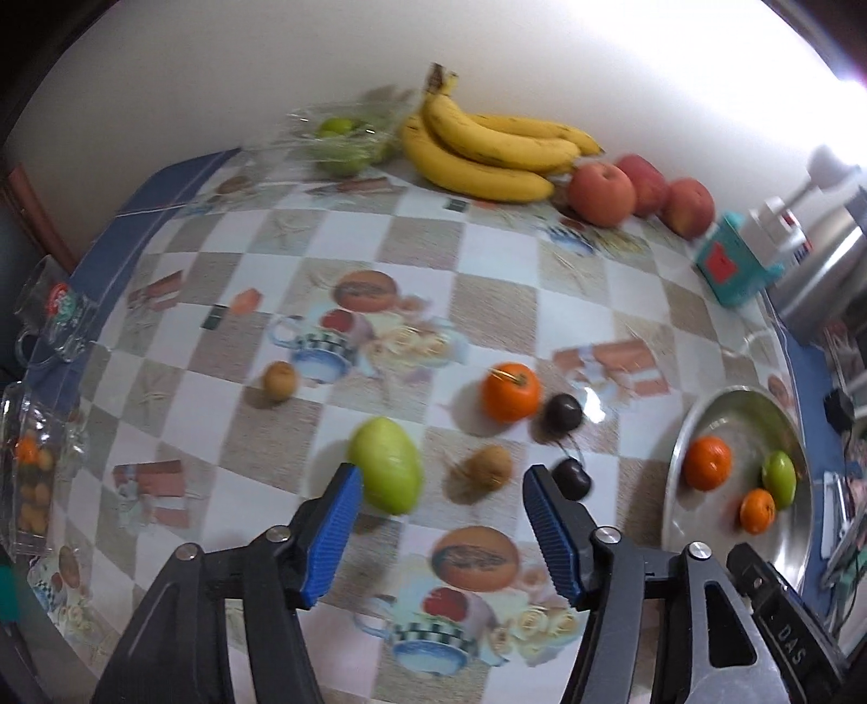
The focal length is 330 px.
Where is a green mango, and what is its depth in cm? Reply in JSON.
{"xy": [386, 471], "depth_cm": 15.6}
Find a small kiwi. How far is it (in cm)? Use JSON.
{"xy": [279, 380], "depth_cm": 18.8}
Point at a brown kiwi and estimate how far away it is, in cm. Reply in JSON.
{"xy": [481, 467], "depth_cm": 17.2}
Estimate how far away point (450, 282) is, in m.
0.244
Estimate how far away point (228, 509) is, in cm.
17.1
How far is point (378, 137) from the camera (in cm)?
26.3
